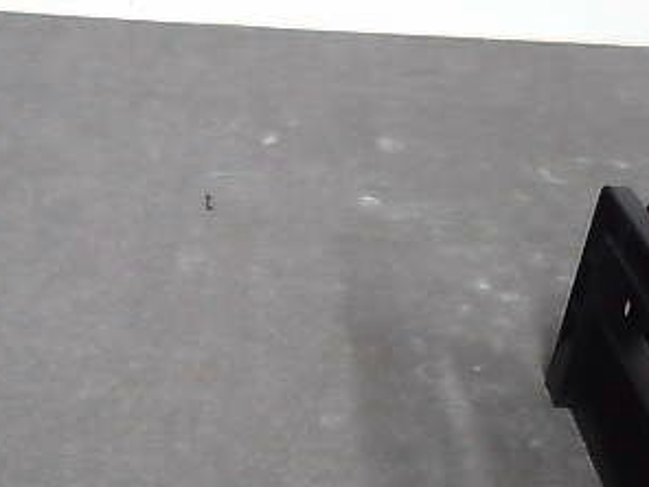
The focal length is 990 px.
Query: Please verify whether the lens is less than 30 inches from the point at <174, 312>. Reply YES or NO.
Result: YES
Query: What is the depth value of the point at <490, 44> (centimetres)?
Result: 72.1 centimetres
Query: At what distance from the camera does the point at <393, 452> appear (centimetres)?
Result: 32.2 centimetres
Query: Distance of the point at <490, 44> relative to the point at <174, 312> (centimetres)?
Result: 41.2 centimetres
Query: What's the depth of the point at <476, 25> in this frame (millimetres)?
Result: 723 millimetres
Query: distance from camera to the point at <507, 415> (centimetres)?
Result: 34.7 centimetres
